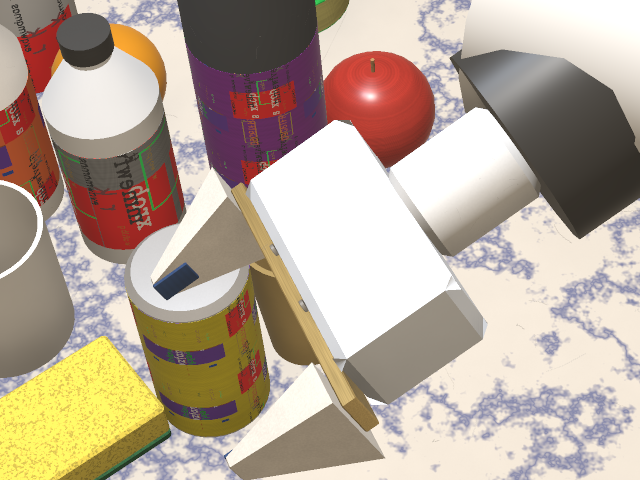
Input: Please report the distance between the lens and the bottle at (111, 140). Reply in plain English.
Output: Roughly 34.0 inches.
Input: What's the range from the camera to the can at (200, 344)? Reply in plain English.
Output: Somewhere near 31.2 inches.
Input: If I drew a straight line from the bottle at (111, 140) to the can at (200, 344), how long would it be? Reply in plain English.
Output: Roughly 5.6 inches.
Input: Can you tell how far the surface at (237, 143) is from the camera? Reply in plain English.
Output: Looks like 34.9 inches.
Input: In the actual world, the surface at (75, 248) is how far from the surface at (237, 143)? Reply in plain English.
Output: Just about 5.7 inches.
